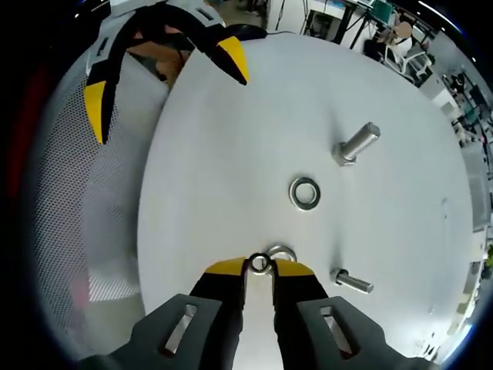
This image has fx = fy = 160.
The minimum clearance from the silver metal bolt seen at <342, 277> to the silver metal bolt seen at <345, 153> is 11.5 centimetres.
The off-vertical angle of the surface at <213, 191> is 90 degrees.
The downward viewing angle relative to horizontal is 74 degrees.
